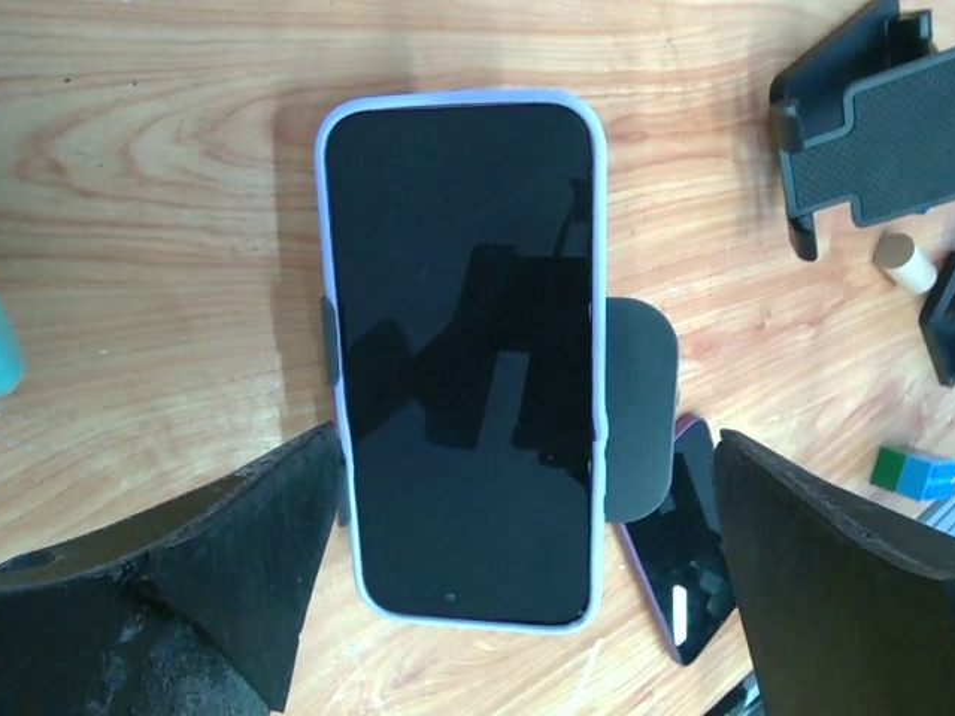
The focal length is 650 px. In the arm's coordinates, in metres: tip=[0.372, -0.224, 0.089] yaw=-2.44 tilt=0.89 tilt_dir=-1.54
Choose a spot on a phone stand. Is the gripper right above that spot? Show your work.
Phone stand: at (891, 133)
Spot straight below the gripper: (448, 403)
Offset right in the image ≈ 0.213 m
Offset up in the image ≈ 0.087 m
Image right, in the arm's axes = (cos(yaw), sin(yaw)) = (cos(-2.44), sin(-2.44)) = (-0.764, -0.645)
Image up, in the arm's axes = (-sin(yaw), cos(yaw)) = (0.645, -0.764)
Move = offset right × image right + offset up × image up = 0.213 × (-0.764, -0.645) + 0.087 × (0.645, -0.764) = (-0.107, -0.204) m
Goal = tip + move = (0.372, -0.224) + (-0.107, -0.204) = (0.265, -0.428) m
Length of the move = √((-0.107)² + (-0.204)²) = 0.230 m
Lined up (within 0.02 m)? 0.230 ≥ 0.02, so no
